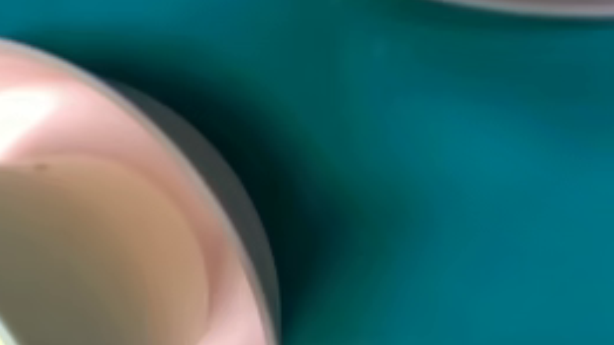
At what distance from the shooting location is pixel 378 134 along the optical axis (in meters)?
0.161

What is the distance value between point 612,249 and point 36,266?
11.1 centimetres

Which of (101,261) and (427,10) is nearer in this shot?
(101,261)

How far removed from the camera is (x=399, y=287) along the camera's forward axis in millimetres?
167

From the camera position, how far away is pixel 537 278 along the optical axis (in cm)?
16.1

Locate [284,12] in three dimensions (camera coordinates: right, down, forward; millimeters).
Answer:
(-5, -32, 160)

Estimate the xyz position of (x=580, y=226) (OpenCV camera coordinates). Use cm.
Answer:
(5.0, 1.1, 15.8)

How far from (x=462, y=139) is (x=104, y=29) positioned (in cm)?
7.9

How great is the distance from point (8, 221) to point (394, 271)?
0.091 m

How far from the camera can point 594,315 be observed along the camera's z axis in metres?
0.161

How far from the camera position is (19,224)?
10.0cm

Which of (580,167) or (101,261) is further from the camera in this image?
(580,167)

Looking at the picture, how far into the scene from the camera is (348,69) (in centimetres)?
16.0

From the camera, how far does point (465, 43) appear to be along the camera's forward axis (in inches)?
6.10

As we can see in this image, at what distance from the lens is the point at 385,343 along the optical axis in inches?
6.67

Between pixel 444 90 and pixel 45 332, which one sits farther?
pixel 444 90

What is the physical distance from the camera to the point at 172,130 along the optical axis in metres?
0.157

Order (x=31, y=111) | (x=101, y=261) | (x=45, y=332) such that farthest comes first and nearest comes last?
(x=31, y=111) → (x=101, y=261) → (x=45, y=332)

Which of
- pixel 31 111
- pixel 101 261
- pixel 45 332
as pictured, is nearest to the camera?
pixel 45 332

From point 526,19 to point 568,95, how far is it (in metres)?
0.016

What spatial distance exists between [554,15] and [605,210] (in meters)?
0.037

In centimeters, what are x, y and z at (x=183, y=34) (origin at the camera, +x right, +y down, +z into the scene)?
(-2.7, -3.0, 16.4)

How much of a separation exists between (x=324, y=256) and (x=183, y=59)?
0.052 m
